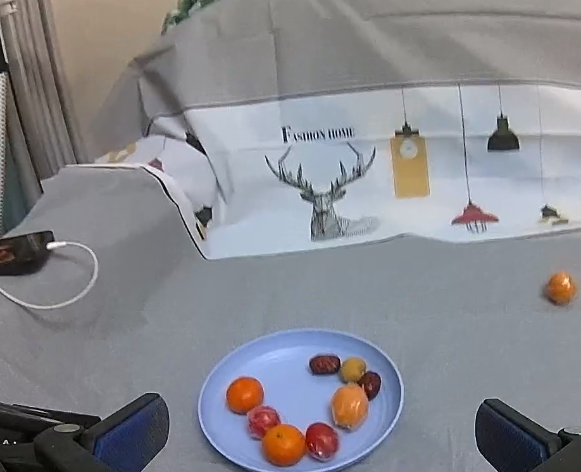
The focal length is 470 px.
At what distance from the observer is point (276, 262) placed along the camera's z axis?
2.373 ft

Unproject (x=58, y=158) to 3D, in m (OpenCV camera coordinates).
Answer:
(-0.581, -0.205, 1.081)

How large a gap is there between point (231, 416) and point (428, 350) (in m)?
0.225

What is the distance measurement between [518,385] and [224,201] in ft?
1.871

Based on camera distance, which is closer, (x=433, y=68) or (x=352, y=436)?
(x=352, y=436)

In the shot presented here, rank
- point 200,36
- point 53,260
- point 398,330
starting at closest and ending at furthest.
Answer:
point 53,260, point 398,330, point 200,36

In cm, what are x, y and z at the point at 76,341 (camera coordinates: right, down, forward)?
(-22.8, 10.6, 45.7)

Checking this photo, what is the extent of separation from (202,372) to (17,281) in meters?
0.229

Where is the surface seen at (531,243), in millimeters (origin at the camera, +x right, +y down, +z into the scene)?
(363, 5, 654)

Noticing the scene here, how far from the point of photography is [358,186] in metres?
0.817

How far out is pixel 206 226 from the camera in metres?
0.790

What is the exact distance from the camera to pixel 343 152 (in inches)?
32.25

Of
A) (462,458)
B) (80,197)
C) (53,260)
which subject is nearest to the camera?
(462,458)

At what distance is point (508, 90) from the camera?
2.336 ft

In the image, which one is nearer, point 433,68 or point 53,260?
point 53,260

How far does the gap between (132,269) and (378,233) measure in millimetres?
379

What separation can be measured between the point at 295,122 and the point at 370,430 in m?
0.572

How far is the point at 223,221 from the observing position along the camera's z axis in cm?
81.6

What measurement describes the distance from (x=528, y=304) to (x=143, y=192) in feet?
1.800

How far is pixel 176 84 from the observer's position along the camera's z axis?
0.835 m

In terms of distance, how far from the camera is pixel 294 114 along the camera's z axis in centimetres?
82.0

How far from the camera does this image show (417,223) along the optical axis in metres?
0.756

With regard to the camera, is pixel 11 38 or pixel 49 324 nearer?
pixel 49 324
